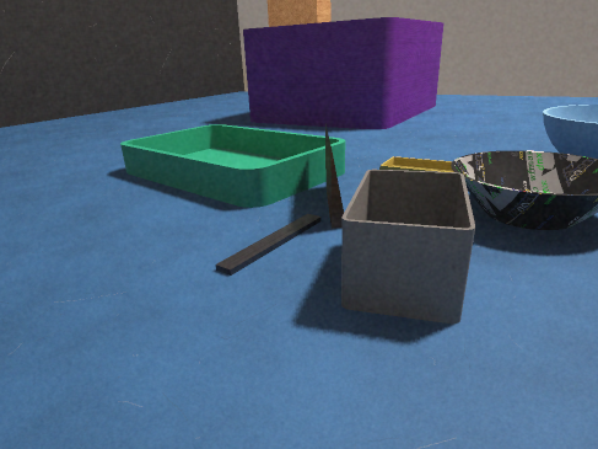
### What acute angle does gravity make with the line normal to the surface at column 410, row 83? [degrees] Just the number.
90

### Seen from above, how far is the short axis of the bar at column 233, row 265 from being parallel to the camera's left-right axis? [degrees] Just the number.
37

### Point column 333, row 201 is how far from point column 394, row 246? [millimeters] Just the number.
103

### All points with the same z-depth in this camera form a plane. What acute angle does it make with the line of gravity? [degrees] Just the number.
23

